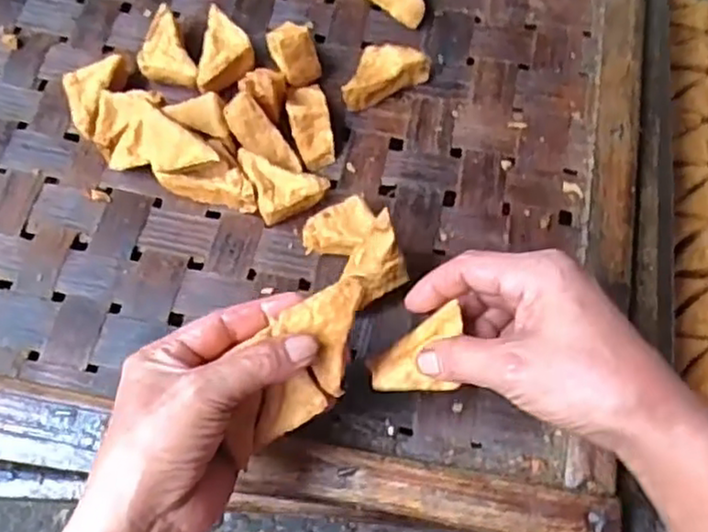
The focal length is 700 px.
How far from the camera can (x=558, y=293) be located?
1.110 feet

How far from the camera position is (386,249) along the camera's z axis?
443 mm

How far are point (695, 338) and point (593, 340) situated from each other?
0.368 m

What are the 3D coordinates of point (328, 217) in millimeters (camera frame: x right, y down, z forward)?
(-17, -33, 485)

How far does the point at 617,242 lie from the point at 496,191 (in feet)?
0.303

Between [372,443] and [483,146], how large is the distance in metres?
0.238

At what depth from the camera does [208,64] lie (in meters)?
0.546

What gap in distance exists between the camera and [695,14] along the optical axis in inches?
31.15

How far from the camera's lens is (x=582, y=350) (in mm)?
323

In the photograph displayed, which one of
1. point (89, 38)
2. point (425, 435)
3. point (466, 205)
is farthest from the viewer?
point (89, 38)

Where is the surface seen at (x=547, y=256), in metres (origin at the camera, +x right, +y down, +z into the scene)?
(0.097, -0.005, 0.351)

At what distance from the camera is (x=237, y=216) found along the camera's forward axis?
0.519m

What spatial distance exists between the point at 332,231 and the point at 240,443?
16.5 cm

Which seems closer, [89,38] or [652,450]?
[652,450]

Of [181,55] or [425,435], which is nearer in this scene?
[425,435]

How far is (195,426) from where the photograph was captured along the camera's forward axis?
0.329 m

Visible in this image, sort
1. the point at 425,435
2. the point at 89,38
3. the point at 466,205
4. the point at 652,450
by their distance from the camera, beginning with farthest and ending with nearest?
the point at 89,38 → the point at 466,205 → the point at 425,435 → the point at 652,450

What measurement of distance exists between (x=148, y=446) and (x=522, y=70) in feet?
1.346

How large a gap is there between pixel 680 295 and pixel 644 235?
18.7cm

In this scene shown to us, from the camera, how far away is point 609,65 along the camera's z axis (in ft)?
1.796

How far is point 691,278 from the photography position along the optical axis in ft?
2.193

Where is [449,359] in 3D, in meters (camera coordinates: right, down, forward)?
(0.050, 0.048, 0.361)

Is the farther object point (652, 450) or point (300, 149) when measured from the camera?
point (300, 149)
